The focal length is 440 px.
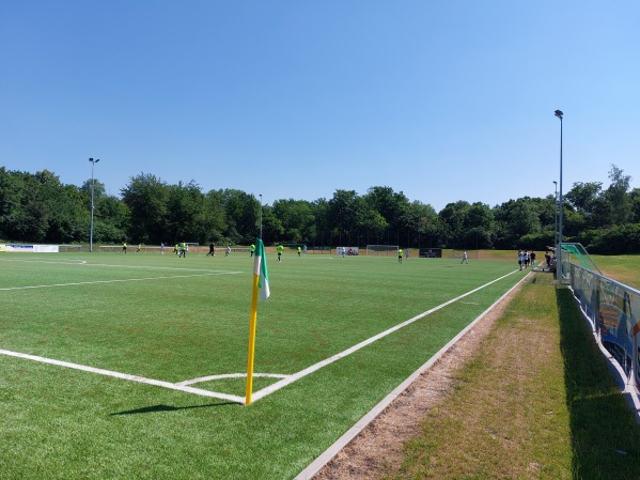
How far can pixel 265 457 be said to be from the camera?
3615 mm

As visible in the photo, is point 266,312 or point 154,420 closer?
point 154,420

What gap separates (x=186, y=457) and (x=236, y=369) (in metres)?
2.55

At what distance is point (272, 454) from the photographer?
3.66 m

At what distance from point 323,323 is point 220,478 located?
21.8 feet

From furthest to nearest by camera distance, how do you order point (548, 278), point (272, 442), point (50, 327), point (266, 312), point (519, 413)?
point (548, 278) → point (266, 312) → point (50, 327) → point (519, 413) → point (272, 442)

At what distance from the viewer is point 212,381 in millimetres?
5563

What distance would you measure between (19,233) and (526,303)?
82113 millimetres

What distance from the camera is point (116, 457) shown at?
355cm

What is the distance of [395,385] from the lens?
562 centimetres

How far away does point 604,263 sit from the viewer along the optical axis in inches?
2016

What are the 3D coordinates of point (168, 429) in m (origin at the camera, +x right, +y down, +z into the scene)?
(-1.40, 1.75, 4.09)

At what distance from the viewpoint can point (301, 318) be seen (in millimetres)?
10484

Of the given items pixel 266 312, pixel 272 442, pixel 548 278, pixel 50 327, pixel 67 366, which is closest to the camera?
pixel 272 442

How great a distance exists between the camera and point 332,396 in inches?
202

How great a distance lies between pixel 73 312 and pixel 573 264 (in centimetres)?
1806

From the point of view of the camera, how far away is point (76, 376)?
5562mm

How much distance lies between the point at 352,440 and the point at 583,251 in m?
21.6

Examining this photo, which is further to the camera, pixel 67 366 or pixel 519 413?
pixel 67 366

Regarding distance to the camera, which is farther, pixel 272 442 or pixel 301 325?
pixel 301 325

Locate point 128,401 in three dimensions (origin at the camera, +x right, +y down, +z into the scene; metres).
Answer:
(-2.05, 1.74, 4.76)

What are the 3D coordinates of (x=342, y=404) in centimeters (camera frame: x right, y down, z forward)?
(25, 181, 486)

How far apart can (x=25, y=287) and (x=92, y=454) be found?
14.2 meters
